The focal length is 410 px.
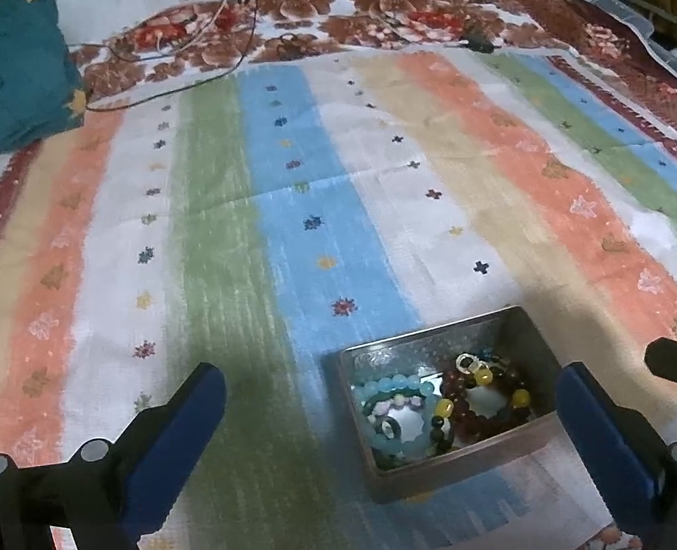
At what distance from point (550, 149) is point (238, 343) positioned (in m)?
0.505

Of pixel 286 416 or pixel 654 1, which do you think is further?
pixel 654 1

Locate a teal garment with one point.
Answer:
(4, 81)

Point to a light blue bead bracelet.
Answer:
[399,381]

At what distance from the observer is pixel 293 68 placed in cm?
71.5

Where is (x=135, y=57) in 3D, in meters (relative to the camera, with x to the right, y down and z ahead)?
(-0.489, -0.489, 0.769)

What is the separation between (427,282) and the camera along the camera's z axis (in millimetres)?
384

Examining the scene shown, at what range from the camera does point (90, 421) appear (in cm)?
28.5

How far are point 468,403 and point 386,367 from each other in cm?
7.3

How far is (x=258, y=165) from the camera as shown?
1.678 ft

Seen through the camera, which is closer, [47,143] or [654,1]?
[47,143]

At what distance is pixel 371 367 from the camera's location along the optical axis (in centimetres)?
28.6

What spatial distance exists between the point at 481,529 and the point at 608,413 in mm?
201

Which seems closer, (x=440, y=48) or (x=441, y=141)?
(x=441, y=141)

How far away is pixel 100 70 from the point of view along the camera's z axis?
0.742 meters

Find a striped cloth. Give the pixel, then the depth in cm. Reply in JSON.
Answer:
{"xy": [275, 187], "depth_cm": 48.1}

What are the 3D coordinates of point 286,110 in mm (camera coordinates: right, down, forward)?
(-87, -257, 604)

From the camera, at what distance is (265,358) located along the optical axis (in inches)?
13.01

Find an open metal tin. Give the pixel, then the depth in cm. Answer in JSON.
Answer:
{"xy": [383, 484], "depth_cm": 21.3}

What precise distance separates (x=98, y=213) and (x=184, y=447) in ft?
1.555

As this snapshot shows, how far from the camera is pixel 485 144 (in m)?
0.531
